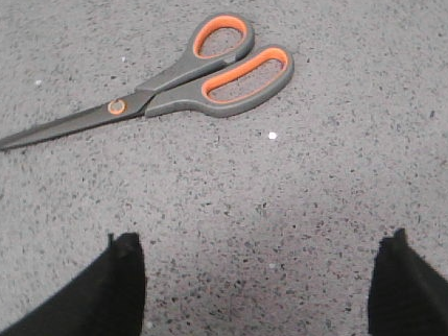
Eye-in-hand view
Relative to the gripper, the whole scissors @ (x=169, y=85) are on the left.
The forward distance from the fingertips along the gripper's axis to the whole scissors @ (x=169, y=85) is 9 inches.
